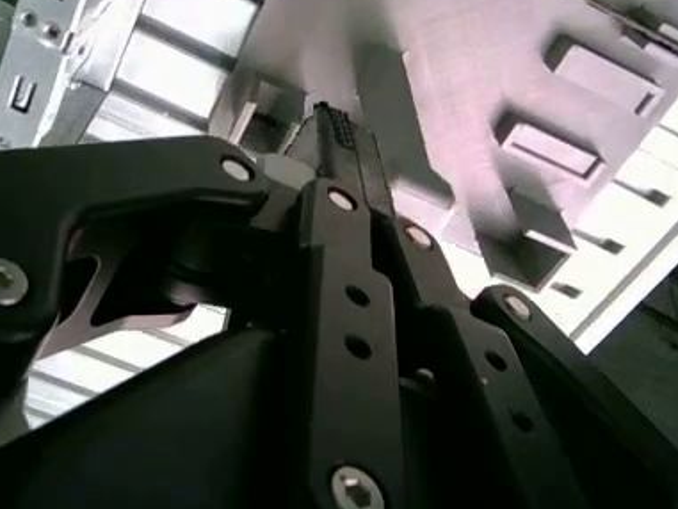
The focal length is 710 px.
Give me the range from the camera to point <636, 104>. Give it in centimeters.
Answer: It's 36.9cm away.
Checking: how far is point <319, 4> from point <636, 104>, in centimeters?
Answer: The distance is about 17.1cm.
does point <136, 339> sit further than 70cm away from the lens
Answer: No.
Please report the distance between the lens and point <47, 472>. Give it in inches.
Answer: 2.4in or so.
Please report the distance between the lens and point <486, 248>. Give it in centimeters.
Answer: I'd estimate 41.8cm.
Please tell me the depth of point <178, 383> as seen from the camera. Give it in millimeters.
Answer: 77mm, roughly.
